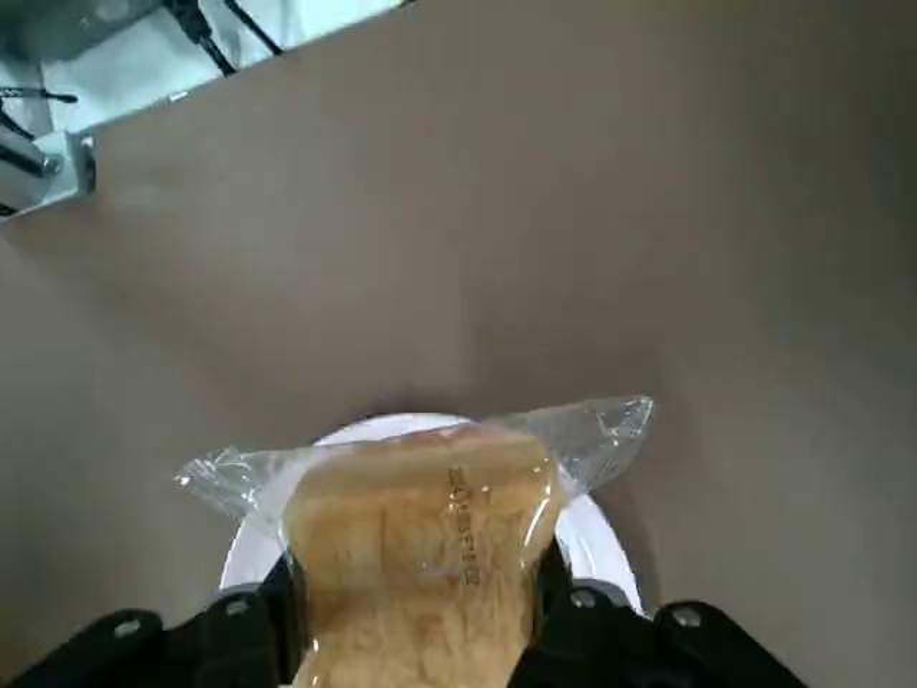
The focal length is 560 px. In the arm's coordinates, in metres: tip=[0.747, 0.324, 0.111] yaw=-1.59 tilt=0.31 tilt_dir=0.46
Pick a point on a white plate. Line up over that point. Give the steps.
White plate: at (596, 555)
Where the gripper would land: (430, 540)
Offset right in the picture ≈ 0.051 m
Offset up in the picture ≈ -0.019 m
Picture right, in the arm's axes = (cos(yaw), sin(yaw)) = (cos(-1.59), sin(-1.59)) = (-0.019, -1.000)
Picture up, in the arm's axes = (-sin(yaw), cos(yaw)) = (1.000, -0.019)
Move = offset right × picture right + offset up × picture up = 0.051 × (-0.019, -1.000) + (-0.019) × (1.000, -0.019) = (-0.020, -0.051) m
New position = tip + move = (0.747, 0.324) + (-0.020, -0.051) = (0.727, 0.273) m
Distance to move = √((-0.020)² + (-0.051)²) = 0.055 m
Lined up before the move (within 0.02 m)? 0.055 ≥ 0.02, so no
